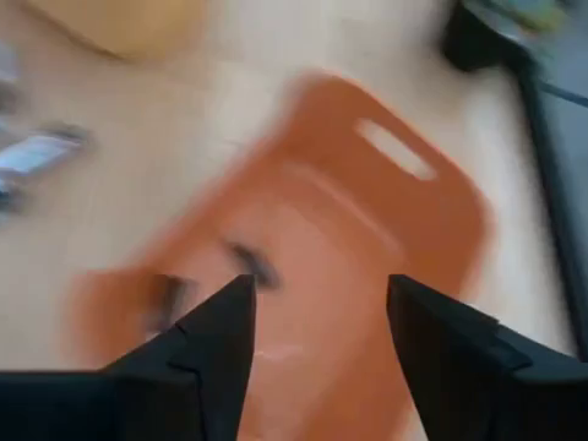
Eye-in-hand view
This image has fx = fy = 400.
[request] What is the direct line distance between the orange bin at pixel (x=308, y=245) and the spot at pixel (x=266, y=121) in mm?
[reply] 100
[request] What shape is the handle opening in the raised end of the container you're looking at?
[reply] A long, rounded slot
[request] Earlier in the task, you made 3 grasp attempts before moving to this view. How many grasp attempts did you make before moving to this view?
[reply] 3 attempts
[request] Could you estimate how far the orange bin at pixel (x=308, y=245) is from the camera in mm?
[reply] 266
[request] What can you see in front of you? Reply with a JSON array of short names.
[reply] ["orange bin", "small dark objects", "black gripper fingers", "light-coloured tabletop", "dark bar", "yellowish object", "pale and dark object"]
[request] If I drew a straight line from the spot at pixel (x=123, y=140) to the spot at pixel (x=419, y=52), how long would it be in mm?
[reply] 291
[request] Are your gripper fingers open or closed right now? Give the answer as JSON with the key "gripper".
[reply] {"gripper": "open"}
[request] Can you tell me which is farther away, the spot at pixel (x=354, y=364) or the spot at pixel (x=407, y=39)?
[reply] spot at pixel (x=407, y=39)
